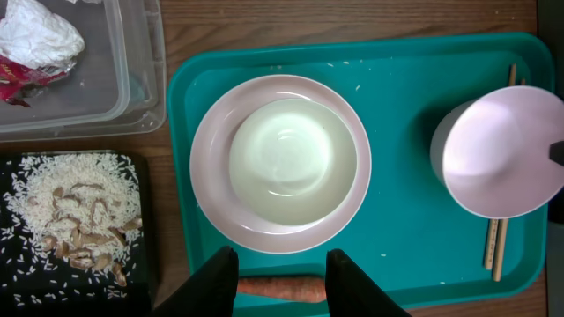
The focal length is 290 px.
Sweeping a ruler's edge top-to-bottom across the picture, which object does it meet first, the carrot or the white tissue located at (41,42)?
The white tissue.
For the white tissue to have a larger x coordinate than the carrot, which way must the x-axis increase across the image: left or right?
Left.
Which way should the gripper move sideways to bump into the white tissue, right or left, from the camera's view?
Left.
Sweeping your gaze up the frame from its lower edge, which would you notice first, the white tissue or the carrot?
The carrot.
